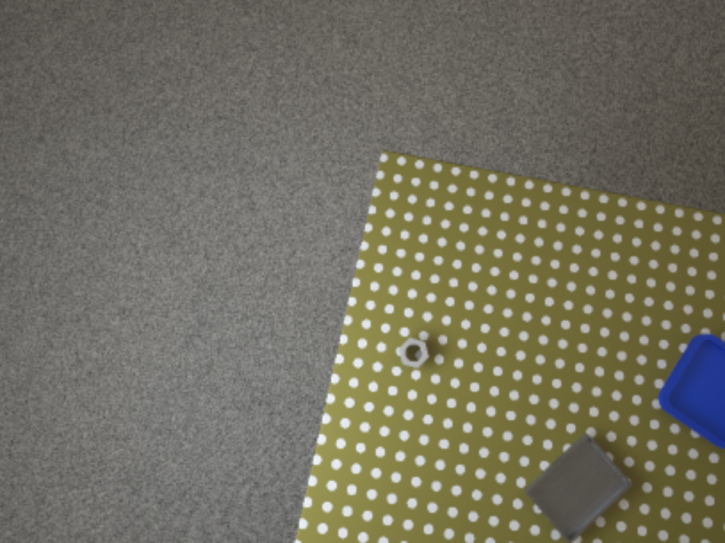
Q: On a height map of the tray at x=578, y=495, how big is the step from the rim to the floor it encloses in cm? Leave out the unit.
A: 1
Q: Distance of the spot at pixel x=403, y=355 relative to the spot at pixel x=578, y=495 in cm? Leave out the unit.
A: 26
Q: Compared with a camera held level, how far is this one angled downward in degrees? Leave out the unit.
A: 79
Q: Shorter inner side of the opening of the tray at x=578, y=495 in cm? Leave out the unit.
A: 7
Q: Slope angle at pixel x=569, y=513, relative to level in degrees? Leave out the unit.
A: 0
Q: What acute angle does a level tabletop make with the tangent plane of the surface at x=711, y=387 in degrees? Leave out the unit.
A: 0
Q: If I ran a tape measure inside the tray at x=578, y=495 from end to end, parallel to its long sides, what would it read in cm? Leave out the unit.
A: 9
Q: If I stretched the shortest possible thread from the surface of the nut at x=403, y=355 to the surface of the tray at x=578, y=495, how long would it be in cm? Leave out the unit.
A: 18
